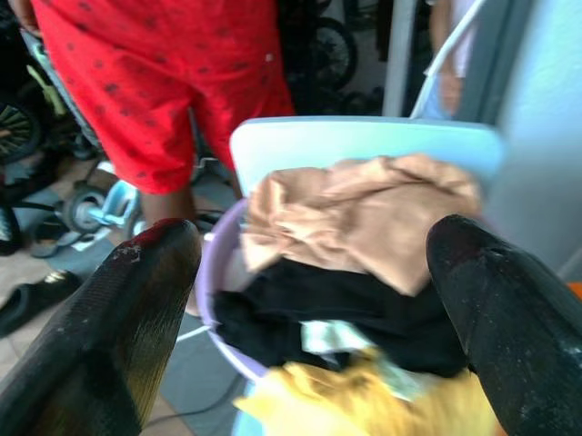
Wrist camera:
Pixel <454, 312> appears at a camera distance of 3.5 inches.
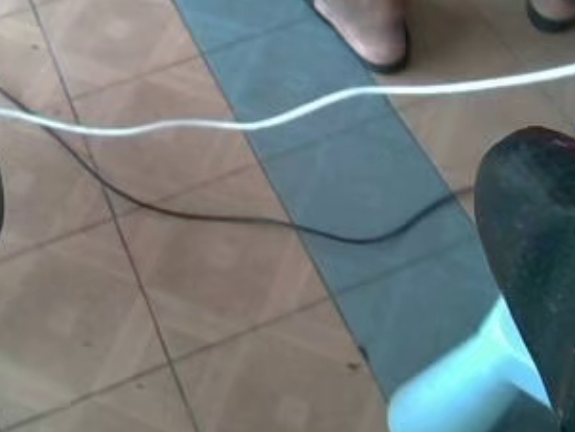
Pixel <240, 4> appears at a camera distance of 41.2 inches.
